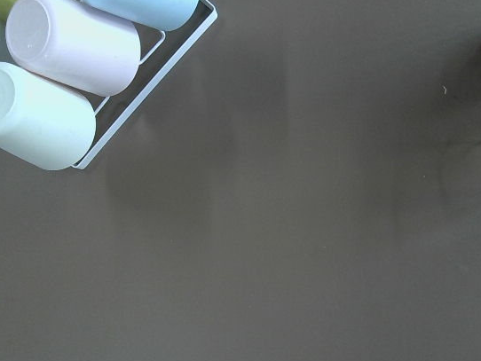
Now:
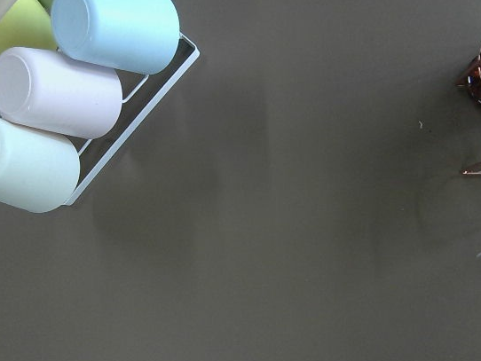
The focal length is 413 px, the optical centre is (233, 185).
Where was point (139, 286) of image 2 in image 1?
[152, 251]
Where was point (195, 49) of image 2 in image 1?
[213, 11]
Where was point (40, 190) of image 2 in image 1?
[56, 144]
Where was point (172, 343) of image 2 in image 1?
[185, 309]
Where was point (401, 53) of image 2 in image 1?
[426, 17]
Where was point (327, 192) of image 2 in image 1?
[346, 158]
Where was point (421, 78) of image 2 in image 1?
[447, 42]
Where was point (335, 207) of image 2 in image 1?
[355, 174]
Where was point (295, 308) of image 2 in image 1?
[311, 275]
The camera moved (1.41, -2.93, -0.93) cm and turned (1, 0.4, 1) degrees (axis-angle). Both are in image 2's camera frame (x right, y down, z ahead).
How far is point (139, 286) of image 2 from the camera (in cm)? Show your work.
In image 1: (152, 251)
Lens distortion: small
Without the rotation = (152, 251) rotated by (-1, -0.4, -1) degrees = (150, 260)
Shift in y = 260 - 286 = -26 px
Pixels from centre = 260 - 185 = 75 px
Depth = (focal length · move down - pixels from centre · move ahead) / shift = (413 · (-2.93) - 75 · (-0.93)) / (-26) = (-1210.09 - (-69.75)) / (-26) = -1140.34 / (-26) = 43.9 cm
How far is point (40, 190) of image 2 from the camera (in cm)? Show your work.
In image 1: (56, 144)
Lens distortion: small
Without the rotation = (56, 144) rotated by (-1, -0.4, -1) degrees = (52, 154)
Shift in y = 154 - 190 = -36 px
Pixels from centre = 154 - 185 = -31 px
Depth = (focal length · move down - pixels from centre · move ahead) / shift = (413 · (-2.93) - (-31) · (-0.93)) / (-36) = (-1210.09 - 28.83) / (-36) = -1238.92 / (-36) = 34.4 cm
